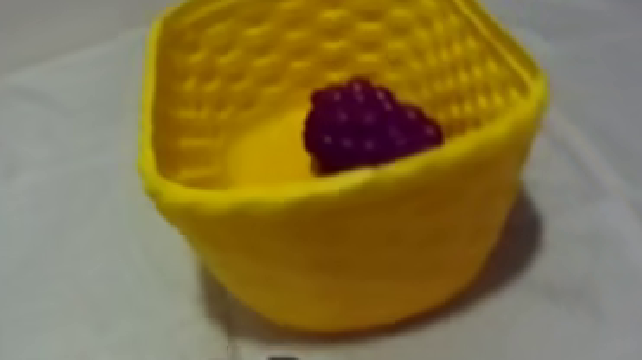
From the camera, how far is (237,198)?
0.805ft

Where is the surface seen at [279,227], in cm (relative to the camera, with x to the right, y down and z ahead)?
(-1.6, 1.8, 25.4)

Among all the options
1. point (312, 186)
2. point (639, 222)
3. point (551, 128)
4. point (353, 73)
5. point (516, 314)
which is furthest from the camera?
point (353, 73)

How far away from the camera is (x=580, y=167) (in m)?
0.383

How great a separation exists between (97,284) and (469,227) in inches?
8.52

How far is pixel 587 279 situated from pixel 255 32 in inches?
9.84

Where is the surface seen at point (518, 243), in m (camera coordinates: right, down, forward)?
(0.105, 0.032, 0.345)

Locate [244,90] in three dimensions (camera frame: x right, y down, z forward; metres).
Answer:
(-0.049, -0.059, 0.437)

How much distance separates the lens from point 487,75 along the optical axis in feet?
1.124

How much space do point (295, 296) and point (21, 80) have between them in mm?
430

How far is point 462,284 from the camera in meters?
0.317

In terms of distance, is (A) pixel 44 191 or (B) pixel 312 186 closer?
(B) pixel 312 186

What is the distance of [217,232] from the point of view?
0.261m

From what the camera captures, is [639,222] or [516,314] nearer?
[516,314]

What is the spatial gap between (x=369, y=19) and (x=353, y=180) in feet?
0.694

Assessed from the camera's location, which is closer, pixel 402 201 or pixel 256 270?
pixel 402 201

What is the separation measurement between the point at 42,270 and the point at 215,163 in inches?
5.04

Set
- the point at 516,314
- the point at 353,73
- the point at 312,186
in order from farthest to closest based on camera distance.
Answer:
the point at 353,73 > the point at 516,314 > the point at 312,186

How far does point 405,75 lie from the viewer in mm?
433

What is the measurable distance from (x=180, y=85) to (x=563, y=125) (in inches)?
9.47

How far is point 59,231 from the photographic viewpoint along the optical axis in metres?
0.415

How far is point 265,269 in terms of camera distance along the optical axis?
0.915 ft

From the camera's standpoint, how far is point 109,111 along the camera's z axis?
51.6 cm
